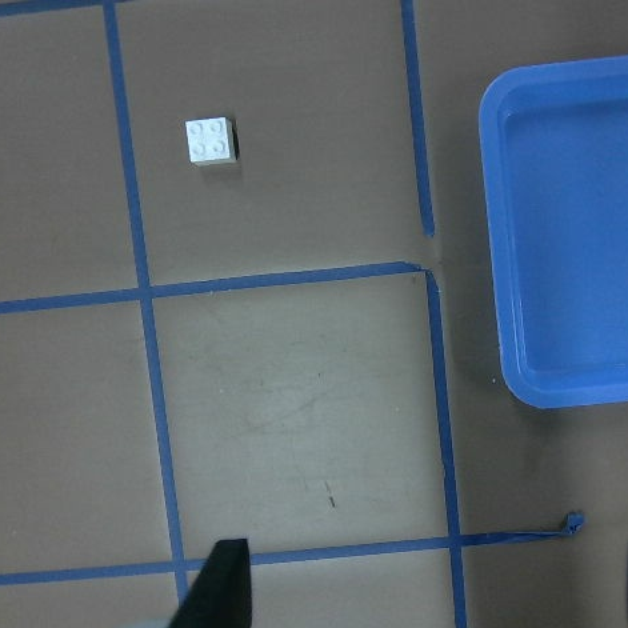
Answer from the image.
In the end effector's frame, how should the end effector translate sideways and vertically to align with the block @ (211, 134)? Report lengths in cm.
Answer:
It's 16.1 centimetres left and 16.9 centimetres up in the gripper's frame.
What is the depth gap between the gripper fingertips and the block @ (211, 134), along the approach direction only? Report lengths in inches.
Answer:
13.9 inches along the approach axis.
